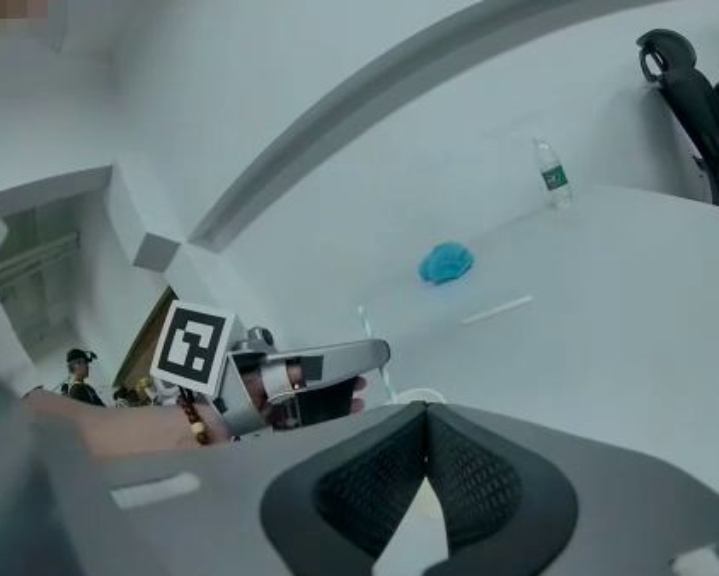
[INFO] camera depth of the point at <447, 339>: 41 cm.
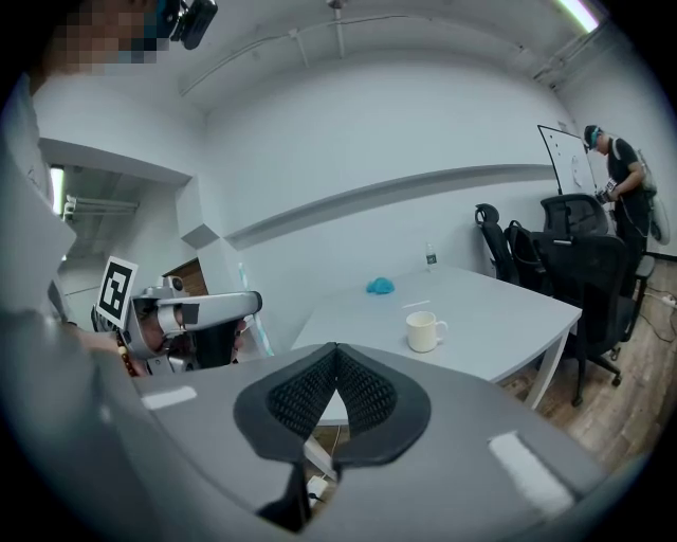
[INFO] camera depth of the point at <255, 183>: 120 cm.
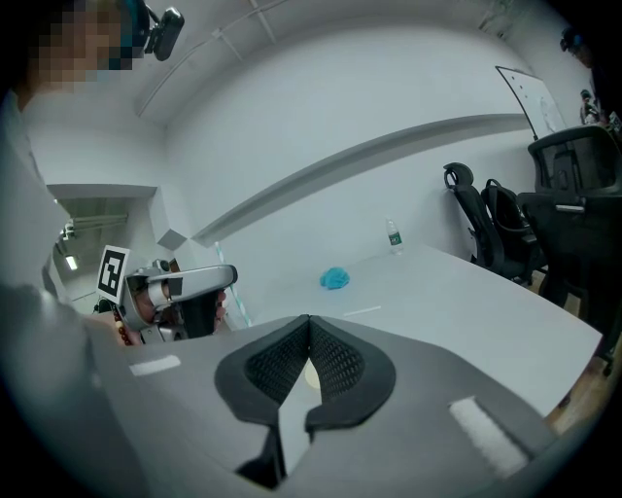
[INFO] camera depth of the point at <397, 123>: 75 cm.
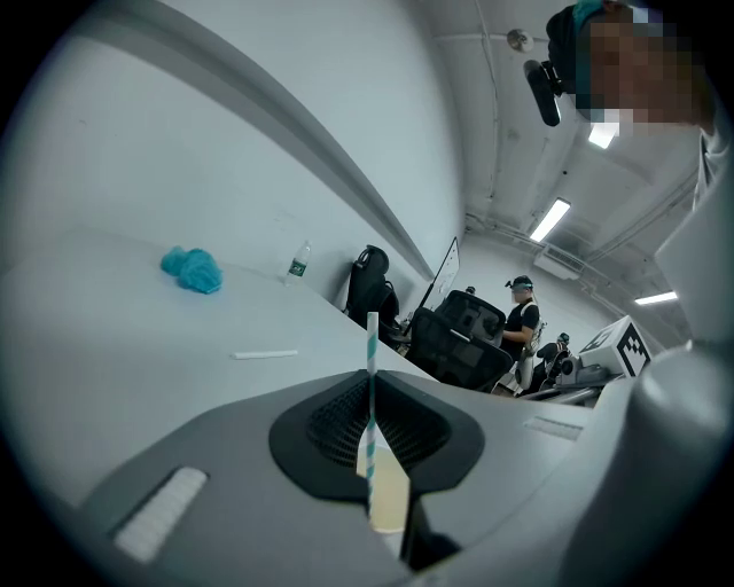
[INFO] camera depth of the point at <490, 286>: 368 cm.
